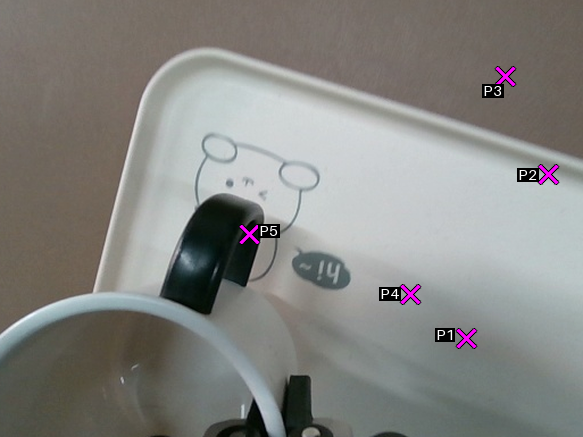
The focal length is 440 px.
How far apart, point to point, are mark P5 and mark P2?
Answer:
125mm
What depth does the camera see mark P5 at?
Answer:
176mm
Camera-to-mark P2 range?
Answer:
177mm
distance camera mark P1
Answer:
189mm
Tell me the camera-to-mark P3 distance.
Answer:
180mm
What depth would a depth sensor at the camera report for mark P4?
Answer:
194mm
